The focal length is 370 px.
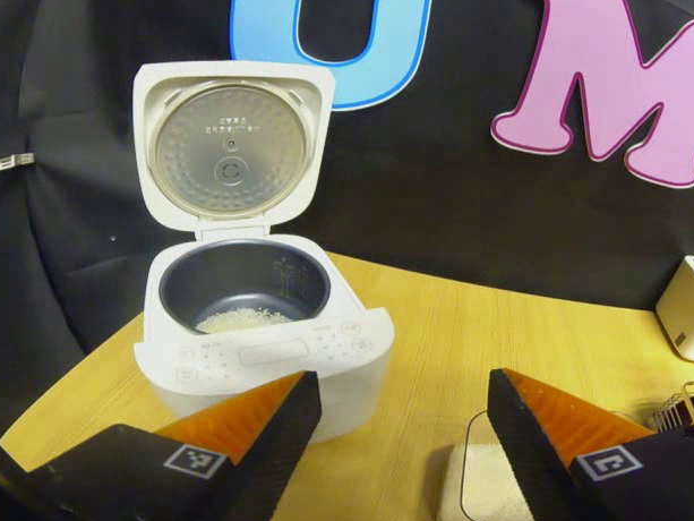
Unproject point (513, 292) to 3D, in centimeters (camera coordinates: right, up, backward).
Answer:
(33.2, -8.2, -67.7)

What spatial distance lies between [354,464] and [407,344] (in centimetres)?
24.0

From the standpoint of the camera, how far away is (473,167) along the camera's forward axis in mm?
480

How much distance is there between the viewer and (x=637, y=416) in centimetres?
37.0

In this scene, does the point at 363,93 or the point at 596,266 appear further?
the point at 596,266

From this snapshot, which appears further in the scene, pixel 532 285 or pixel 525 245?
pixel 532 285

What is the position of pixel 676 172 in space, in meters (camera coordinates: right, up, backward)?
(0.488, 0.134, -0.361)

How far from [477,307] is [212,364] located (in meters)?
0.507

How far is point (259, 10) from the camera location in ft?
1.260

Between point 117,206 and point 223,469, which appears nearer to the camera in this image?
point 223,469

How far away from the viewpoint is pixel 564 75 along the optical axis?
33.3 cm

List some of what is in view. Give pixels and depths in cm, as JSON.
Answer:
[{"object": "white rice cooker", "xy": [266, 360], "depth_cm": 26.9}, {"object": "chopstick holder", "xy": [678, 411], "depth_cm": 28.7}]

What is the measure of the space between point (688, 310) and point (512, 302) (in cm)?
36.7

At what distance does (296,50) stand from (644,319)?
876 mm

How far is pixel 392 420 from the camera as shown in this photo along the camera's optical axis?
1.356 ft

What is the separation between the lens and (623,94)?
0.317 m

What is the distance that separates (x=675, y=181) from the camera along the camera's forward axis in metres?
0.373

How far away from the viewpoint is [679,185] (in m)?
0.374
